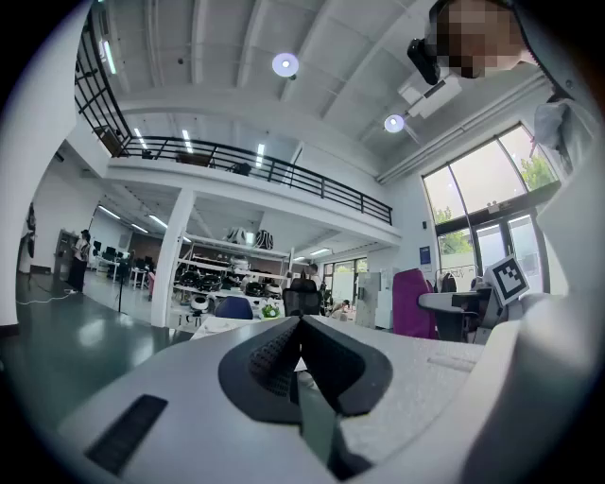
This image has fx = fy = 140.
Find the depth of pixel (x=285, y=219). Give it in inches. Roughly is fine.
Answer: 134 in.
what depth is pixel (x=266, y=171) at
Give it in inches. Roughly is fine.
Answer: 112 in.
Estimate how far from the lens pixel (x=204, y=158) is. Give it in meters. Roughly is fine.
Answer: 2.46 m.
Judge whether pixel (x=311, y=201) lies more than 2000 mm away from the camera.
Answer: Yes.
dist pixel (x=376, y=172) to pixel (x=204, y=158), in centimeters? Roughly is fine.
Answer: 516 cm.
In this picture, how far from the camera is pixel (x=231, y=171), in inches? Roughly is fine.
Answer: 105 in.
